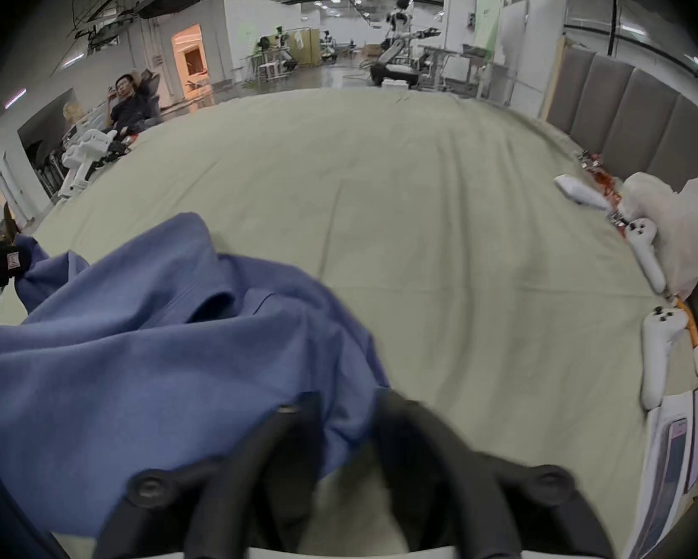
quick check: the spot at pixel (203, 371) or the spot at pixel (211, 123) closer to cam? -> That would be the spot at pixel (203, 371).
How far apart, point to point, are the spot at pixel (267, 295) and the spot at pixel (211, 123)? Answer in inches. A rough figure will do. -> Roughly 23 inches in a straight line.
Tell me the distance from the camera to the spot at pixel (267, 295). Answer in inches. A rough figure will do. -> Roughly 5 inches.
